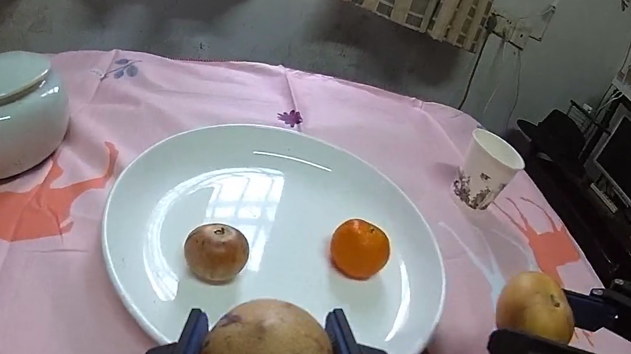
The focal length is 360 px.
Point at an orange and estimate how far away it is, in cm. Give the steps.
Location: (360, 248)
Edges: (331, 236), (386, 264)
Size in pixels = √((386 - 331)² + (264 - 236)²) = 62 px
Real size ≈ 4.6 cm
Depth = focal length · real size / size in pixels = 360 · 4.6 / 62 = 26.7 cm
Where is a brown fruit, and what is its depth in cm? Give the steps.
Location: (216, 252)
Edges: (183, 254), (249, 254)
Size in pixels = 249 - 183 = 66 px
Real size ≈ 4.2 cm
Depth = focal length · real size / size in pixels = 360 · 4.2 / 66 = 22.9 cm
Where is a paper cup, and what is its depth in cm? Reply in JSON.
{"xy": [486, 170], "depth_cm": 33.6}
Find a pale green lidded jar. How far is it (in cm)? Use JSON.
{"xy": [1, 120], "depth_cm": 22.1}
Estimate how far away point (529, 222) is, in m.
0.389
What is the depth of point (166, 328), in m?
0.184
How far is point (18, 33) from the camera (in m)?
0.698
